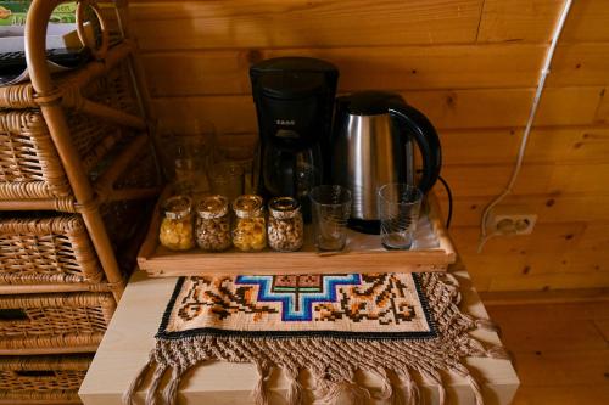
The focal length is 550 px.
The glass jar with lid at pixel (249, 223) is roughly 5.1 cm across.
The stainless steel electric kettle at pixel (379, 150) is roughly 18.4 cm across.
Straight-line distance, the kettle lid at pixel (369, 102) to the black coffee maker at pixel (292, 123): 13.0 cm.
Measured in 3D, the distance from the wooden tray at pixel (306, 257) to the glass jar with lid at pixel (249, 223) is 10.7 cm.
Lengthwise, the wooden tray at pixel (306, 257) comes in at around 50.0 cm.
